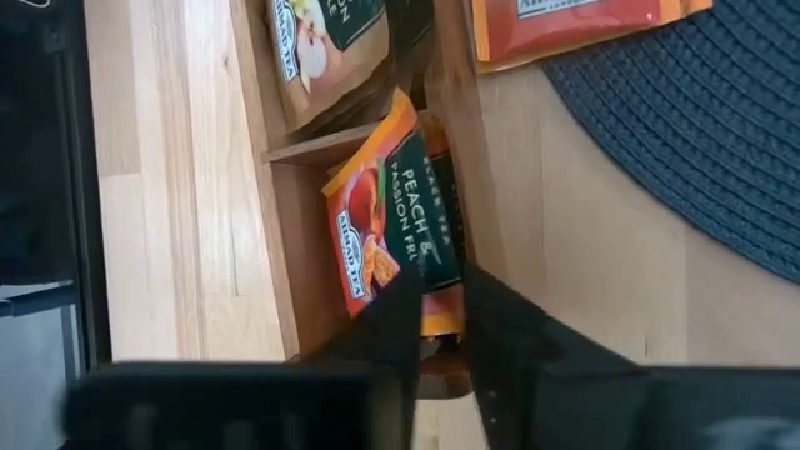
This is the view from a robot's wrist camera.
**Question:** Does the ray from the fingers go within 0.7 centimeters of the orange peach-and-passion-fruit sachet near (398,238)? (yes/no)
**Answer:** no

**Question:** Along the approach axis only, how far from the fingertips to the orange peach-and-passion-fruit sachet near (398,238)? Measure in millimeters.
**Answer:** 7

